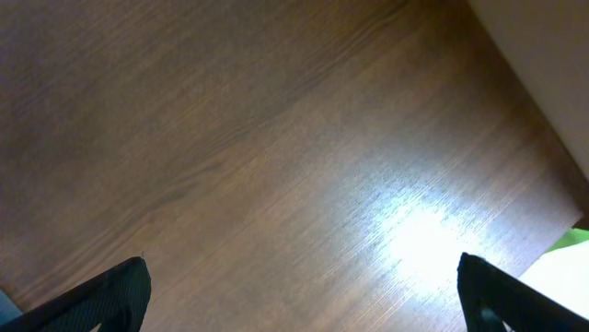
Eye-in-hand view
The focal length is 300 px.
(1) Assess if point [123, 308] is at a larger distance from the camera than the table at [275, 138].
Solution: no
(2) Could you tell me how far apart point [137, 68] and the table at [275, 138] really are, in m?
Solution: Looks like 0.172 m.
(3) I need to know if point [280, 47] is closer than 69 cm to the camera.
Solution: yes
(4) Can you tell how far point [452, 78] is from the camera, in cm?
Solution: 38.6 cm or so.
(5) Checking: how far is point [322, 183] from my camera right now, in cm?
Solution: Looks like 36.3 cm.
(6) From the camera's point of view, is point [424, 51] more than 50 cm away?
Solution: no
